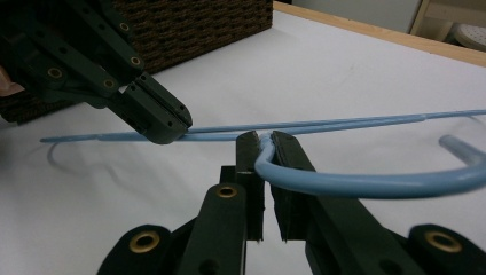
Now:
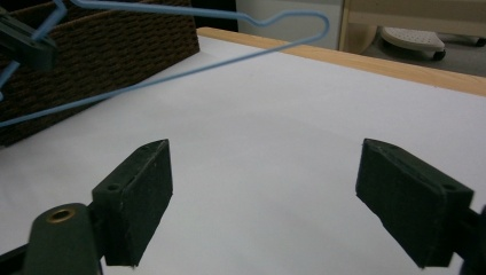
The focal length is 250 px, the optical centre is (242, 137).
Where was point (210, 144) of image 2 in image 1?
hidden
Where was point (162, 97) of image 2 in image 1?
[225, 84]
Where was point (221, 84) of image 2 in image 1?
[309, 75]
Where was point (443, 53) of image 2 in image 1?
out of view
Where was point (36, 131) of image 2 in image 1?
[58, 107]
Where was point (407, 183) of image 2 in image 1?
on the gripper
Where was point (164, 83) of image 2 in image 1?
[227, 63]
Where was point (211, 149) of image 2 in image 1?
hidden
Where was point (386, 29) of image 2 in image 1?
[464, 28]
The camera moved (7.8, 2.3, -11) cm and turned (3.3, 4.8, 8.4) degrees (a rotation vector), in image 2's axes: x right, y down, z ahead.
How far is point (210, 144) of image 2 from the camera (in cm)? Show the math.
In image 1: hidden, so can't triangulate
Estimated depth ≈ 30.2 cm
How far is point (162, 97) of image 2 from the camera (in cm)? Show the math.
In image 1: (225, 84)
Lens distortion: small
Without the rotation = (225, 84) rotated by (-3.3, -4.8, -8.4) degrees = (198, 103)
Disparity in x = 198 - 162 = 36 px
Pixels from centre = 198 - 242 = -44 px
Depth = (focal length × move right - pixels from centre × move ahead) / disparity = (250 × 7.8 - (-44) × (-11)) / 36 = (1950 - 484) / 36 = 1466 / 36 = 40.7 cm
